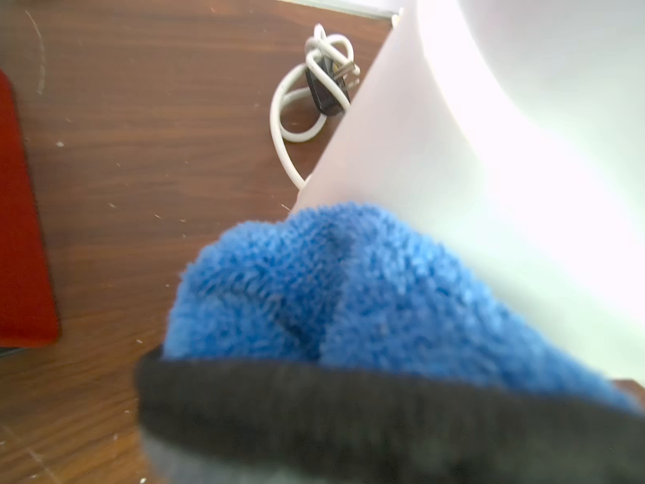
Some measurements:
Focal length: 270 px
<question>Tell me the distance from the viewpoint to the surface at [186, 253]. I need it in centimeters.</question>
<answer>About 20.3 centimeters</answer>
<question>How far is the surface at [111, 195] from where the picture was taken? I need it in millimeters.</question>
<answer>About 201 millimeters</answer>
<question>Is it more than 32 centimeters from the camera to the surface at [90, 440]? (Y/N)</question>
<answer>N</answer>
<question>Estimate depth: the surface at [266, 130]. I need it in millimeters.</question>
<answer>About 267 millimeters</answer>
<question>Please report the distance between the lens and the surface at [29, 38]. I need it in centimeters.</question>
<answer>About 22.0 centimeters</answer>
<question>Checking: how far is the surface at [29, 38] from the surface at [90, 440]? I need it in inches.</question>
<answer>About 10.6 inches</answer>
